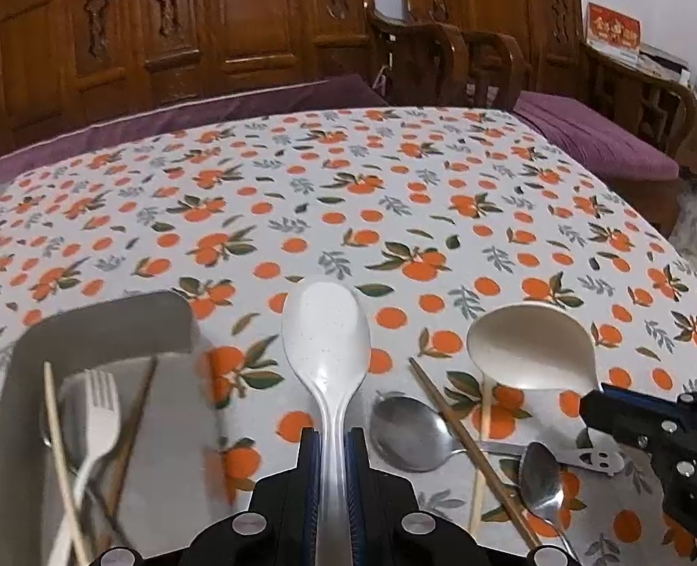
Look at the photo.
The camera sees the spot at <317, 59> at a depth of 113.7 cm.
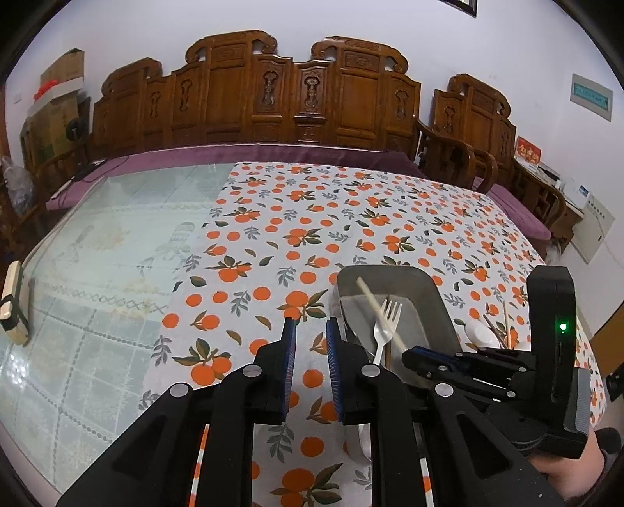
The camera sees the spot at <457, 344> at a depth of 20.2 cm.
